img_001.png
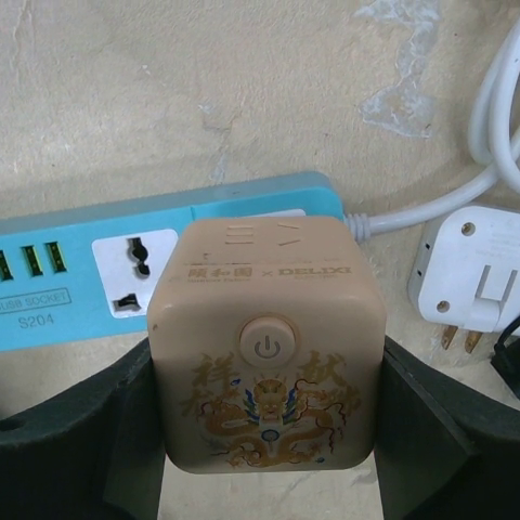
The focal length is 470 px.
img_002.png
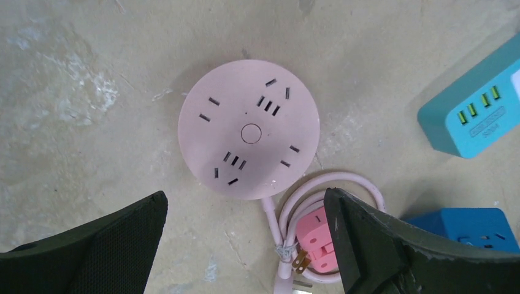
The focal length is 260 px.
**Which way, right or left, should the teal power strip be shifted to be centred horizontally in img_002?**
Left

